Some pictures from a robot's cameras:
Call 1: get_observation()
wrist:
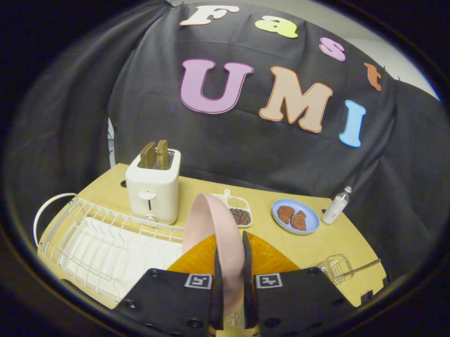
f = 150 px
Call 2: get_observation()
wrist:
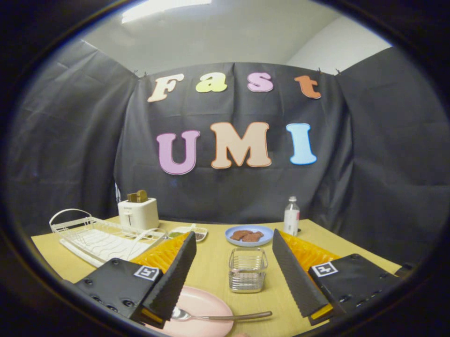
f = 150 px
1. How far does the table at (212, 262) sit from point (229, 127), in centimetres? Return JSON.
{"result_cm": 82.8}
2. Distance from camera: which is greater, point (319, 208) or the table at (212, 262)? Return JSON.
{"result": "point (319, 208)"}
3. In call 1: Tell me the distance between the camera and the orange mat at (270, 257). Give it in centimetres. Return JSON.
{"result_cm": 8.7}
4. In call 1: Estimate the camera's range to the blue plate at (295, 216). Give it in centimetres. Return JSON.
{"result_cm": 49.5}
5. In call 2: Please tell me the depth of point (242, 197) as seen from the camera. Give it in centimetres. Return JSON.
{"result_cm": 87.6}
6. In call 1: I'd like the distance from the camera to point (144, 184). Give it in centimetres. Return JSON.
{"result_cm": 29.5}
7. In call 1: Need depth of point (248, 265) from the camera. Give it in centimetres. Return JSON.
{"result_cm": 8.0}
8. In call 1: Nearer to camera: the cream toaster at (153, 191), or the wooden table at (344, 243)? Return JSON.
{"result": "cream toaster"}
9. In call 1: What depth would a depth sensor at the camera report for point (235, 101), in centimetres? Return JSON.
{"result_cm": 62.4}
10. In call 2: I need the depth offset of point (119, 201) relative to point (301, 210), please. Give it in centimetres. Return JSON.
{"result_cm": 18.2}
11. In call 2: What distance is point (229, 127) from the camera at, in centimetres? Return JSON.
{"result_cm": 92.9}
